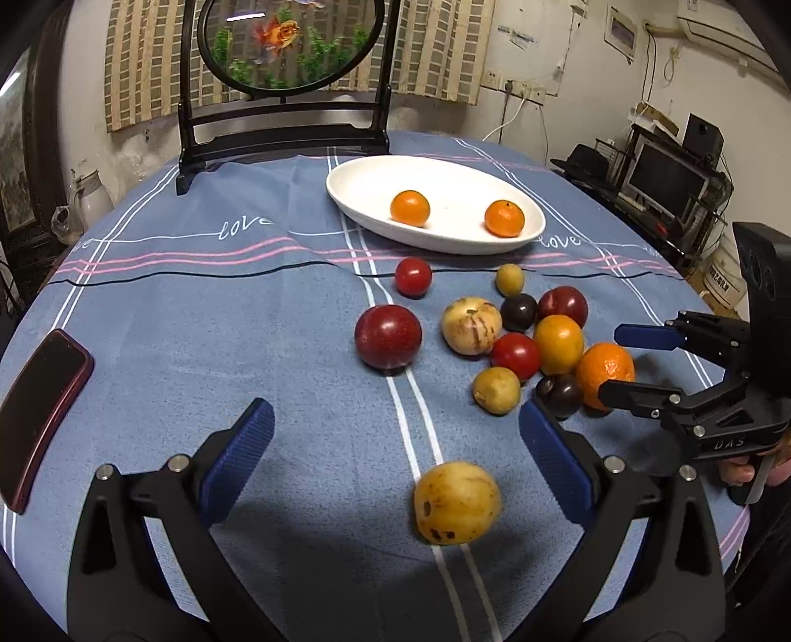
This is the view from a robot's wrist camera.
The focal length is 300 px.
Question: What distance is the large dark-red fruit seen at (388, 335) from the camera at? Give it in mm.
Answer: 160 mm

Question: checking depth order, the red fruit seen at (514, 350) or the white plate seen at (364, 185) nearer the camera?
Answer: the red fruit

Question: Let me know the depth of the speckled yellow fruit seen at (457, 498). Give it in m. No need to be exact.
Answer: 0.10 m

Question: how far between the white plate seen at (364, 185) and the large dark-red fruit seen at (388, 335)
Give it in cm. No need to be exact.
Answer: 26 cm

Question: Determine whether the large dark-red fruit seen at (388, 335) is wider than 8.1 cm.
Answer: no

